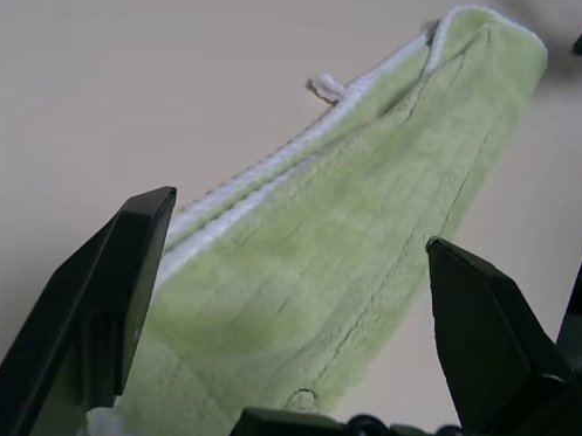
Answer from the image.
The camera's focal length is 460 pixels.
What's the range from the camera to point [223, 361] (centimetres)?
20.3

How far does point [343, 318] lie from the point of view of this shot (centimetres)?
23.5

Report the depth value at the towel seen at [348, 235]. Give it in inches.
10.2

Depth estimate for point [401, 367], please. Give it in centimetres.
23.6

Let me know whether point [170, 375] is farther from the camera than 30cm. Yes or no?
No

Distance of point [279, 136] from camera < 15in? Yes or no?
Yes

